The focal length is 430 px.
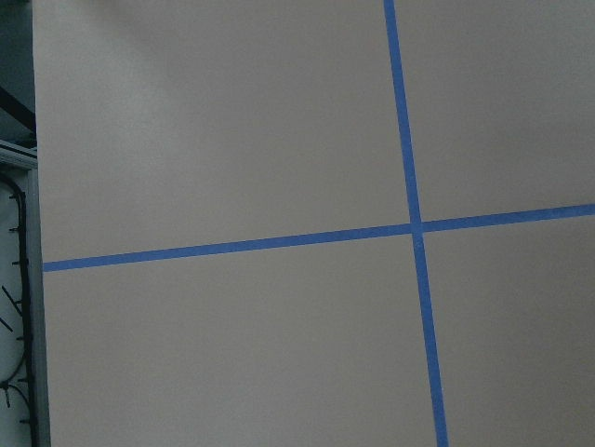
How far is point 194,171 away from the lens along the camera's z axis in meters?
0.451

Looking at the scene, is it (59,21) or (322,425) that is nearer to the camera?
(322,425)

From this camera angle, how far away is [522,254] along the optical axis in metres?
0.392

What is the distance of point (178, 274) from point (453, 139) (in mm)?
302

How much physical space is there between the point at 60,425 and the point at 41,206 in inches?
9.29

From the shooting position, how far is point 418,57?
1.382 ft

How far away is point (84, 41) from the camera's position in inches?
19.12

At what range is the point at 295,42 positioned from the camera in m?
0.443

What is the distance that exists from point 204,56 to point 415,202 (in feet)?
0.876

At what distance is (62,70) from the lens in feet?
1.599

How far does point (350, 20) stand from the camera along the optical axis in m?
0.435

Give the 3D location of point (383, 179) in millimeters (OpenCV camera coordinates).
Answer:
(83, -45, 418)

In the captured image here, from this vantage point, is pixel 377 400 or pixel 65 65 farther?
pixel 65 65

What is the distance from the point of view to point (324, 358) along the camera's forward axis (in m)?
0.415

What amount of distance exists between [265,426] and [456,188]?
292 mm

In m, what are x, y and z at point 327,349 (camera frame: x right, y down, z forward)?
(0.029, 0.118, 0.415)

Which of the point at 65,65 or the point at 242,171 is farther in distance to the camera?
the point at 65,65

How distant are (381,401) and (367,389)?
0.016 meters

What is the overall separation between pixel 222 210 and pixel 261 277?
0.079 m

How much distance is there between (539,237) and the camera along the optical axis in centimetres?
39.1

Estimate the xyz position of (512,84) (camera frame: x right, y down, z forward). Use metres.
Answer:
(0.201, -0.133, 0.405)
